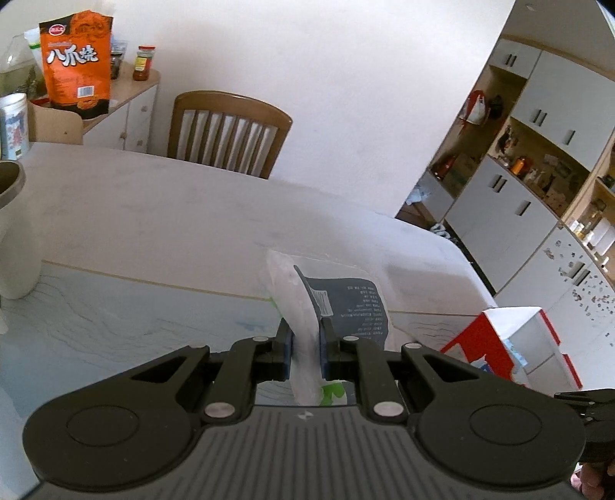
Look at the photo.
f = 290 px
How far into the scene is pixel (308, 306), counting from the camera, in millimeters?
Looks like 131 mm.
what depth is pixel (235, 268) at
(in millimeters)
It's 375 mm away.
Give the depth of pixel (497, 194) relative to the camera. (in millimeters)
It's roughly 2034 mm from the lens.
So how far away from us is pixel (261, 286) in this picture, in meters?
The camera is 0.371 m from pixel (261, 286).
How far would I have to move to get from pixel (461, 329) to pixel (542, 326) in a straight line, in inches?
Roughly 7.9 in.
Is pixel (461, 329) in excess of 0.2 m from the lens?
yep
